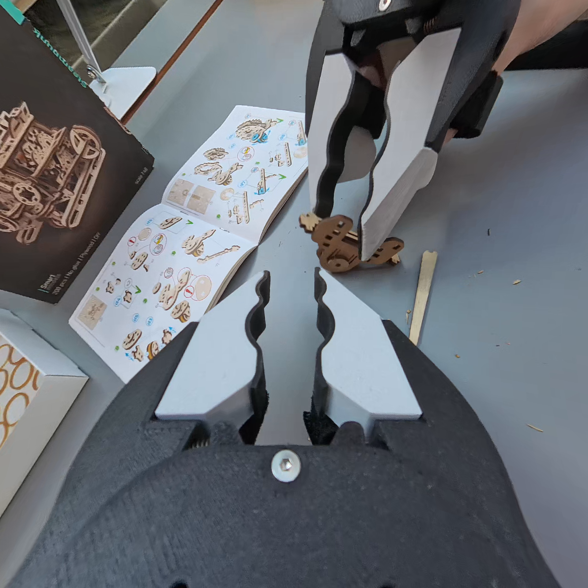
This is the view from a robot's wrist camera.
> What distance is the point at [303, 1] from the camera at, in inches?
13.5 inches
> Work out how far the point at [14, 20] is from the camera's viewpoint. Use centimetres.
17.9 centimetres
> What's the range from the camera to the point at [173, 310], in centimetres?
20.4 centimetres
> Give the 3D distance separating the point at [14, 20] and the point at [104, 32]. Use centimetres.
450.4 centimetres
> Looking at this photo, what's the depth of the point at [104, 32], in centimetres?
293.8 centimetres
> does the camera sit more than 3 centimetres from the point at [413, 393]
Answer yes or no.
Yes
